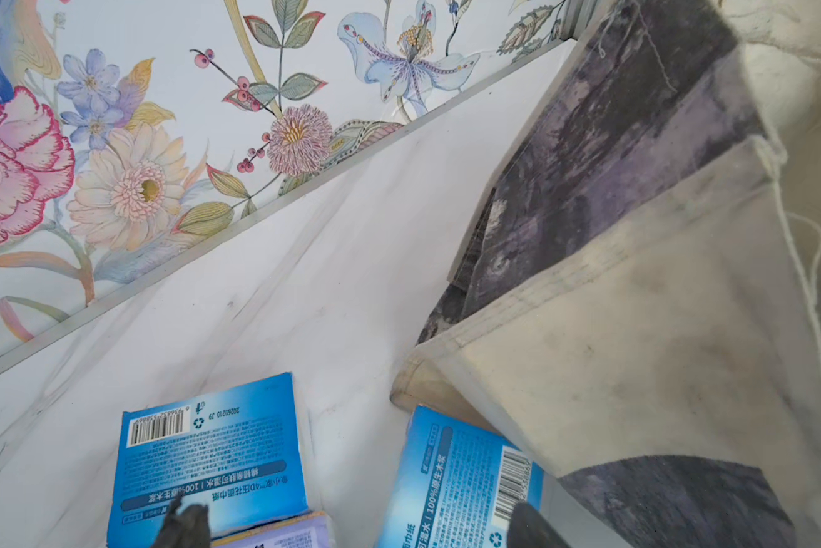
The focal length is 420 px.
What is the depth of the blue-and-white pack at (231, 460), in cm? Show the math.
True size ≈ 13.4 cm
Opposite edges: (114, 490), (307, 442)
Size in pixels = √((307 - 114)² + (490 - 442)²) = 199 px
Depth = focal length · true size / size in pixels = 420 · 13.4 / 199 = 28.3 cm
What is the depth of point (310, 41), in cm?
45.0
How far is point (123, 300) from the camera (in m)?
0.468
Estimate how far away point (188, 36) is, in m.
0.380
